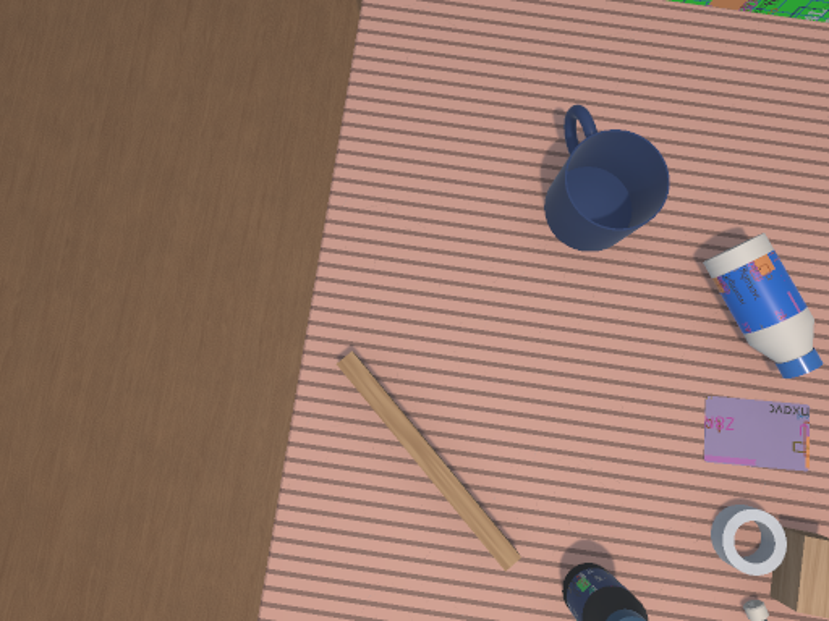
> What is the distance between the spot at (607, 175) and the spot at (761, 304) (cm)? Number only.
16
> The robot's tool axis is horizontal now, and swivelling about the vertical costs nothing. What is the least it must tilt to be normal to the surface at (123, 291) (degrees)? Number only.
90
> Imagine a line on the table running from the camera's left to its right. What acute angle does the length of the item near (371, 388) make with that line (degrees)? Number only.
50
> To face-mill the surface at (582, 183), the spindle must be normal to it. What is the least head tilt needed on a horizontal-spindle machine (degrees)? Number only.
90
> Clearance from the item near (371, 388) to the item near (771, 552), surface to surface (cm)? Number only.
16
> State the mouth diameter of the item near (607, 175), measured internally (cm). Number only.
7
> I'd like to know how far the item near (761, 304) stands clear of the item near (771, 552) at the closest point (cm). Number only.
11
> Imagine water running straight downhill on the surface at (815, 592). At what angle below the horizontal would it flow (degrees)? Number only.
0
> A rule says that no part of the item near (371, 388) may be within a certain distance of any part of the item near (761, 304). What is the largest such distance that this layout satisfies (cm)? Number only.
25
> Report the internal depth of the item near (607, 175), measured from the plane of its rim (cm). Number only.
7
